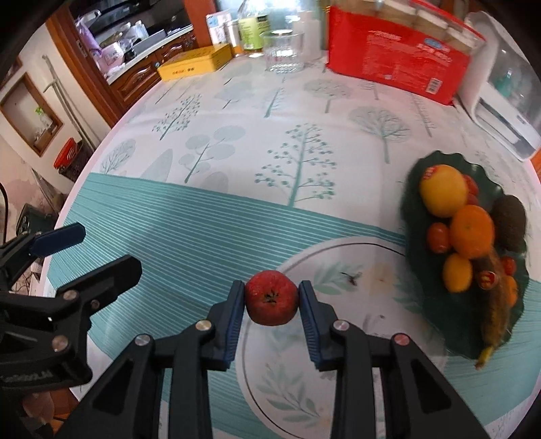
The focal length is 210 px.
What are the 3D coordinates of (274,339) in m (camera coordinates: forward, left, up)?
(0.153, -0.002, -0.088)

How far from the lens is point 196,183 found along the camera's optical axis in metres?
0.223

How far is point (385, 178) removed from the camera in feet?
0.653

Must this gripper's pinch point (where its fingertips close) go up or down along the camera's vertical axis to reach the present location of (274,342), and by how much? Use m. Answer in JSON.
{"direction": "down", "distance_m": 0.054}

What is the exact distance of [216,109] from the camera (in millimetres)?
282

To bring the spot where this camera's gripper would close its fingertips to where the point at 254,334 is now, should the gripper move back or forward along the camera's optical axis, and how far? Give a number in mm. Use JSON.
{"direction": "forward", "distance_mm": 27}

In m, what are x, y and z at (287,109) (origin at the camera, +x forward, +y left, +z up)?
(0.260, -0.023, 0.177)

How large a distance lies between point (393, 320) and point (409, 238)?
0.239 ft

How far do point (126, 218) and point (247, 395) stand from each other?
0.244 metres

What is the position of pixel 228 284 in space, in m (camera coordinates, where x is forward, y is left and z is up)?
(0.175, 0.038, -0.046)

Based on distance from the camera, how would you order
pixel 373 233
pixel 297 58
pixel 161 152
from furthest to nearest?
1. pixel 297 58
2. pixel 161 152
3. pixel 373 233

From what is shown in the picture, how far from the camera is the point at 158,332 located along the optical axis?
6.40 inches

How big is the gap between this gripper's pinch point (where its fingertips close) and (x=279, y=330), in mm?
52

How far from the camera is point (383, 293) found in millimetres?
156

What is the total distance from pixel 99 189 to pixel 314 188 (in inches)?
13.44

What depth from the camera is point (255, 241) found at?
18.8 cm

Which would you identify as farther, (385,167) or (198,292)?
(385,167)

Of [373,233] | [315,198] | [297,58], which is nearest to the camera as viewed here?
[373,233]

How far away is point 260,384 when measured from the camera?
0.138 m

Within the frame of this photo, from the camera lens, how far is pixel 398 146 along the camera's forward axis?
21.6 cm

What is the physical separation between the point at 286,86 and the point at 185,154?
207mm

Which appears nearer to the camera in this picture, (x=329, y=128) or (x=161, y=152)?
(x=329, y=128)

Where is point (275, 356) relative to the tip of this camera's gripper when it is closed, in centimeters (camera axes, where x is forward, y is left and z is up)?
(1.8, -0.2, -6.5)

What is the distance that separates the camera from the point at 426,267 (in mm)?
143

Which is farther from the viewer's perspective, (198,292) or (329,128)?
(329,128)

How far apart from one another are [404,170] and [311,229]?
142mm

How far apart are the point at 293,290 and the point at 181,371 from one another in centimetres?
7.6
